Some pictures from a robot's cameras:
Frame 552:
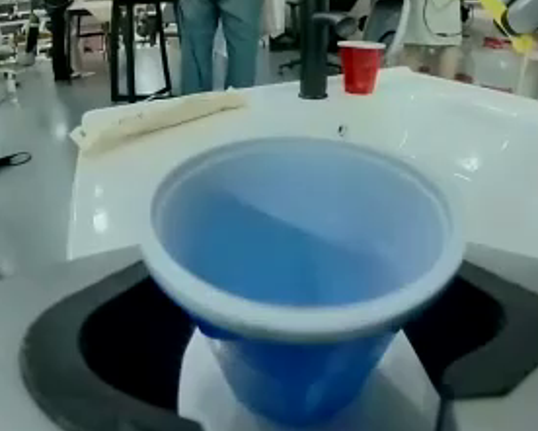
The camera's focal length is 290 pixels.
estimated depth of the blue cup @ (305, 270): 13 centimetres.
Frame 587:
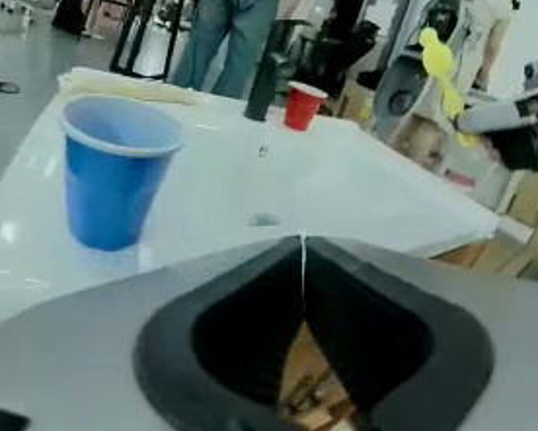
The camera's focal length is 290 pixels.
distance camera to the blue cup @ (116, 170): 14 centimetres.
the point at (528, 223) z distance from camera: 190 centimetres.
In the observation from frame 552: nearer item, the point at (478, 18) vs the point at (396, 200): The point at (396, 200).
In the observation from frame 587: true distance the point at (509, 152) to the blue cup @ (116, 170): 37 centimetres.
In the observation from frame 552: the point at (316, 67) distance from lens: 36 centimetres.
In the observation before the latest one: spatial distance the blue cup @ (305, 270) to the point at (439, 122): 33 centimetres.
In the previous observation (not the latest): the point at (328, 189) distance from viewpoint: 11 centimetres.
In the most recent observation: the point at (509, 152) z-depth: 27 centimetres.
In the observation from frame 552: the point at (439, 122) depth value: 34 centimetres.
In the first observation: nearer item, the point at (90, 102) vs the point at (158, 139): The point at (158, 139).
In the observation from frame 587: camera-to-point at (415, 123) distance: 171 centimetres.
